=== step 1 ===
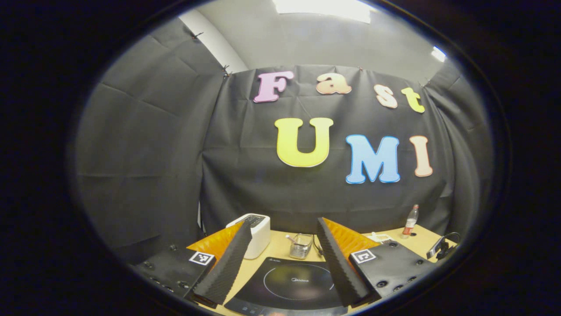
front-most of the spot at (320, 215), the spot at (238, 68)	spot at (320, 215)
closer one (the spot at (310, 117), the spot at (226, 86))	spot at (310, 117)
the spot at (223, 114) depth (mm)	955
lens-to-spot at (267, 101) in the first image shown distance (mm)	925
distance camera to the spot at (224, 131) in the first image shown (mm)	922
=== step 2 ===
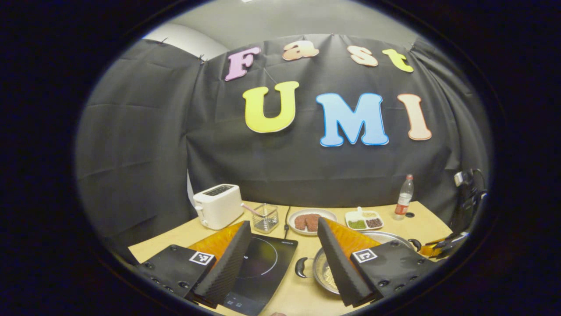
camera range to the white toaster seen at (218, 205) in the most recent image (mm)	513
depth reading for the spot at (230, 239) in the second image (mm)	101
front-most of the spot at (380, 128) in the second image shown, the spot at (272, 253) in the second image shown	spot at (272, 253) in the second image shown
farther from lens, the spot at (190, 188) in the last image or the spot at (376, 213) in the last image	spot at (190, 188) in the last image
